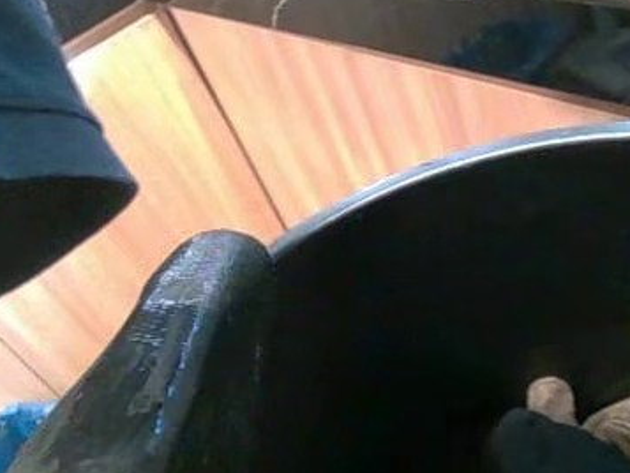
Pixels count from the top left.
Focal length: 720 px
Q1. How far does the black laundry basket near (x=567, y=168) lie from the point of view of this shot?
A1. 24 centimetres

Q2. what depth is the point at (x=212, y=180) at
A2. 140 centimetres

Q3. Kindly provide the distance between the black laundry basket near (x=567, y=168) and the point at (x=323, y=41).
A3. 66 centimetres

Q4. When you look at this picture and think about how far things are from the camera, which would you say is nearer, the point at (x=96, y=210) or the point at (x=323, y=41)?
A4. the point at (x=96, y=210)

